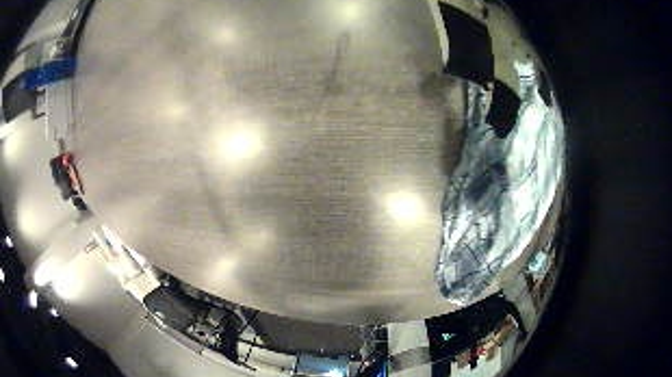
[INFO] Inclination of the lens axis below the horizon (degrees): 65 deg
